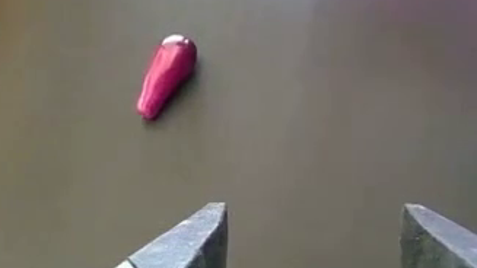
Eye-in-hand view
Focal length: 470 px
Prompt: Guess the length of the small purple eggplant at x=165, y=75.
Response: 5.7 centimetres

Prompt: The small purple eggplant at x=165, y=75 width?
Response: 2.3 centimetres

